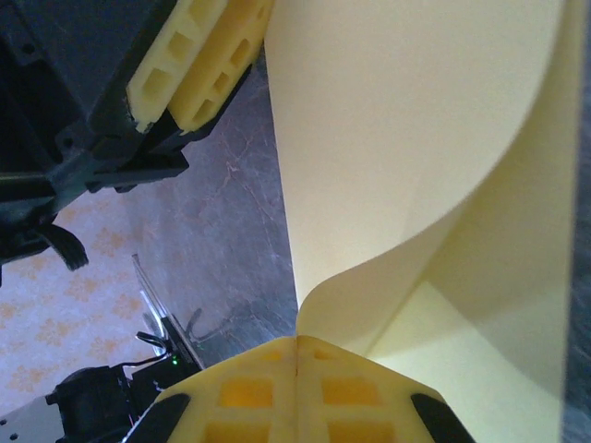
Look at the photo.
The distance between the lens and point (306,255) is 147 mm.
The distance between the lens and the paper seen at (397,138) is 94 mm.
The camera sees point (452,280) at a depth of 91 mm.
